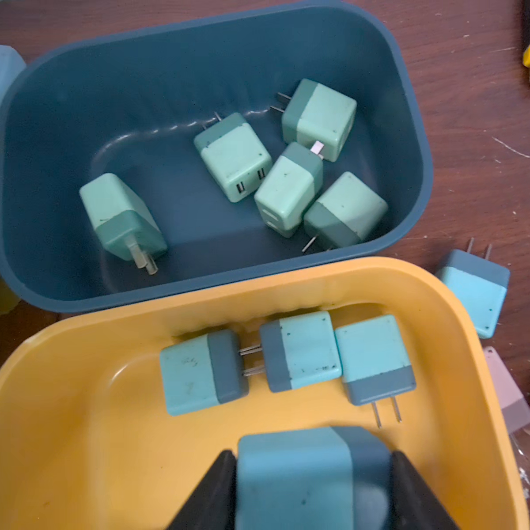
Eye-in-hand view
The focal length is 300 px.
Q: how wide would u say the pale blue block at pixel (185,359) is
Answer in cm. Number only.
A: 3.1
